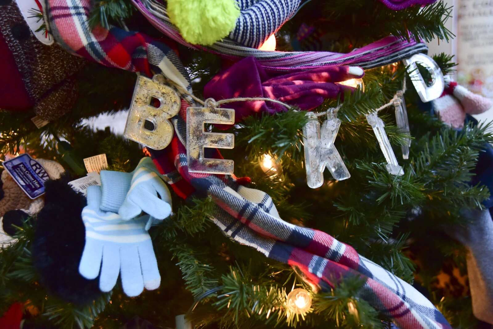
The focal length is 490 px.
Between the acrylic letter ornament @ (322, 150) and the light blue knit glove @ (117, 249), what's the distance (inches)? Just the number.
12.0
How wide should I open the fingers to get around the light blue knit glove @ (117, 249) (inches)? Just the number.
4.0
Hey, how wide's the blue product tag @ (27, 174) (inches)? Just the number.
1.8
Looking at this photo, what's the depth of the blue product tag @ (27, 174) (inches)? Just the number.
29.9
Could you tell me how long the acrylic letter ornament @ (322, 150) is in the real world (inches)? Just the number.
3.9
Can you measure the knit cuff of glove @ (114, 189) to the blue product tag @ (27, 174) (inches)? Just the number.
6.7
